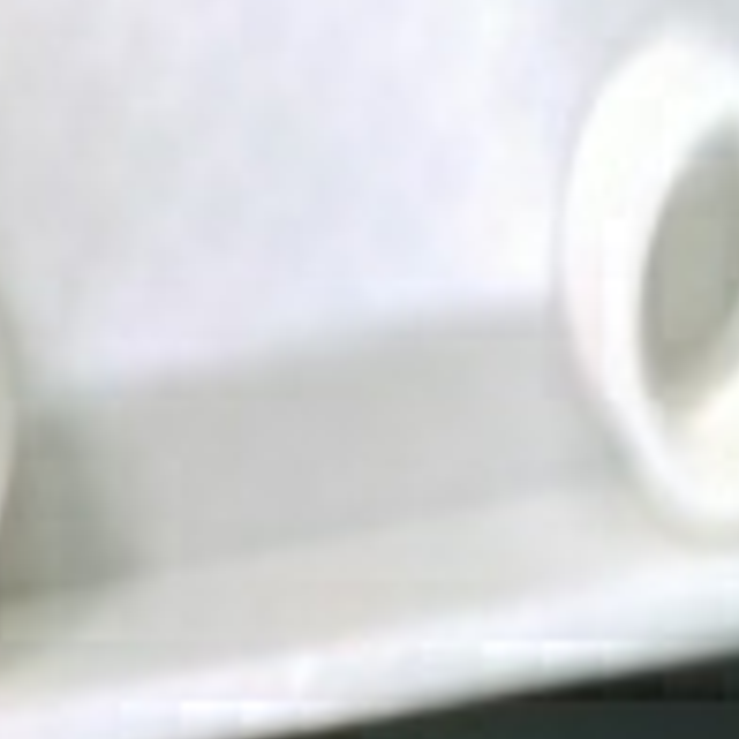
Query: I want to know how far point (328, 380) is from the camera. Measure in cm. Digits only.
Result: 17.6
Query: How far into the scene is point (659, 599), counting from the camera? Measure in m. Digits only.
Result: 0.160
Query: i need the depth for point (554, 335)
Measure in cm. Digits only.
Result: 17.9
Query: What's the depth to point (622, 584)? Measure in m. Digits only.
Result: 0.159
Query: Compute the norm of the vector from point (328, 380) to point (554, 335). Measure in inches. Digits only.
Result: 1.3
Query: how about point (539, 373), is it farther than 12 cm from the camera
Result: yes
